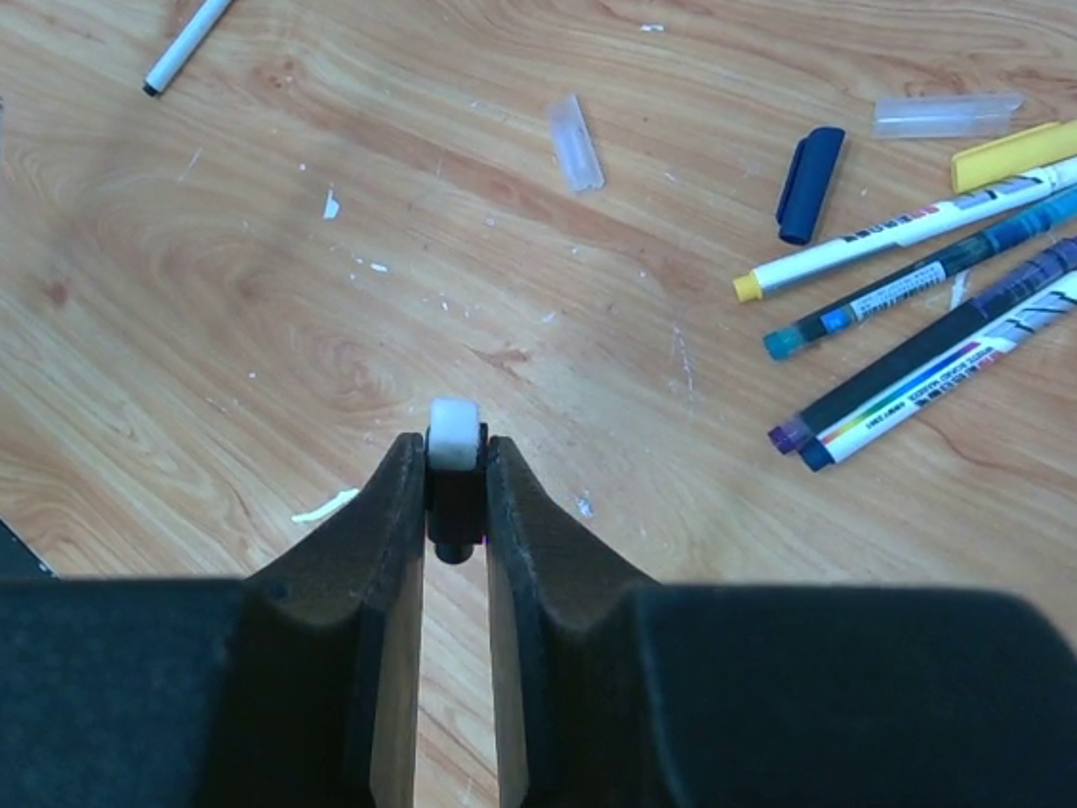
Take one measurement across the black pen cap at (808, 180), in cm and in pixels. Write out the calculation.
Actual span: about 4.4 cm
Endpoints: (789, 243), (825, 126)
Span in the image = sqrt((825 - 789)^2 + (243 - 126)^2) = 122 px
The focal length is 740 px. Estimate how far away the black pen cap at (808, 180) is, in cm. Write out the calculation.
Depth = focal length * actual span / span in the image = 740 * 4.4 / 122 = 26.7 cm
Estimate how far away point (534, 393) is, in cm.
29.3
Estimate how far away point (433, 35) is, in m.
0.343
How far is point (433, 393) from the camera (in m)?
0.309
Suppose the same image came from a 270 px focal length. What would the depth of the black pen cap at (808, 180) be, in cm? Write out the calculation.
Depth = focal length * actual span / span in the image = 270 * 4.4 / 122 = 9.7 cm
